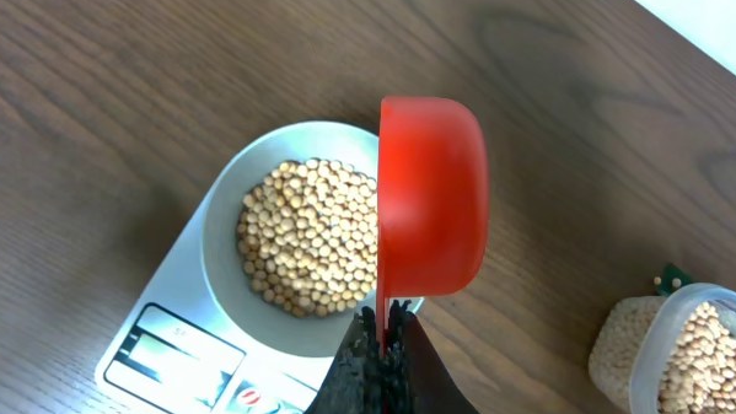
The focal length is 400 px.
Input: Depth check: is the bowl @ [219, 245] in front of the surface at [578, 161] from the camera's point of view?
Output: Yes.
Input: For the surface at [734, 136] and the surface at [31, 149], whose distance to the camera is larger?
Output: surface at [734, 136]
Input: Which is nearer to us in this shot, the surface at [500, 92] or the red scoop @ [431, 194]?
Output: red scoop @ [431, 194]
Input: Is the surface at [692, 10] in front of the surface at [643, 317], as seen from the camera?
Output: No.
